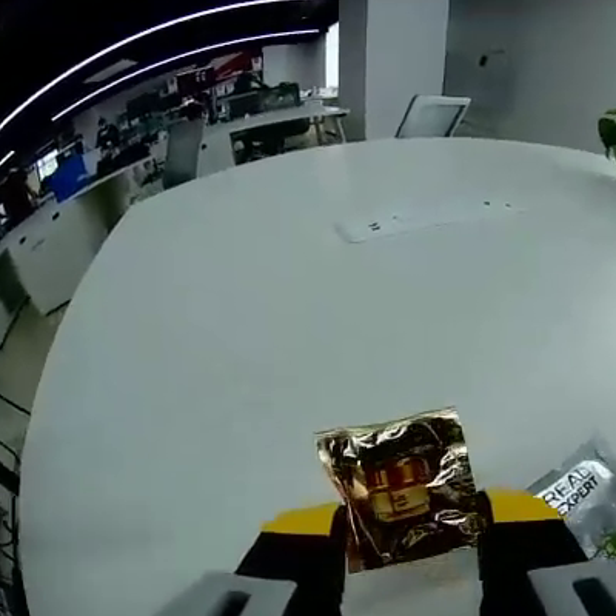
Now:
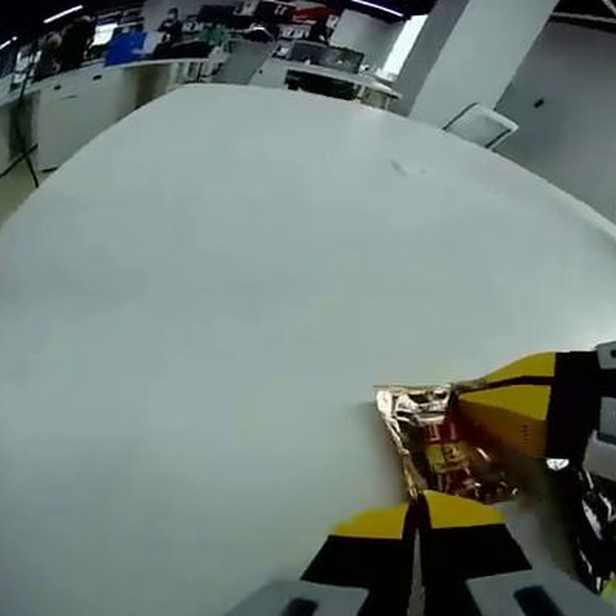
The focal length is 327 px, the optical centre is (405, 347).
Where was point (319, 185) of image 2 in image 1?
[260, 322]
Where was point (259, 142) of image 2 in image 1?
[196, 278]
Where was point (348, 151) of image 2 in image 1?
[288, 241]
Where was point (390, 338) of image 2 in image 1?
hidden
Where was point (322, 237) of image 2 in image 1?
[272, 411]
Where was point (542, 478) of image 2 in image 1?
hidden
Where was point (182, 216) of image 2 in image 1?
[148, 432]
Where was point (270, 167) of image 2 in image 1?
[209, 317]
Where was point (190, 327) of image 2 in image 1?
[194, 564]
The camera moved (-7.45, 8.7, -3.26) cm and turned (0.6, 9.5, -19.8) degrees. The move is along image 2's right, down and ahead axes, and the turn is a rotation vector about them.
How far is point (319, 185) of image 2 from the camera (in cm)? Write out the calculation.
Same point in image 1: (260, 322)
Lens distortion: too large to triangulate
Depth by eye ~ 28.2 cm
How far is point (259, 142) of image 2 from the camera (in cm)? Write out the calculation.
Same point in image 1: (196, 278)
Lens distortion: too large to triangulate
Depth by eye ~ 31.3 cm
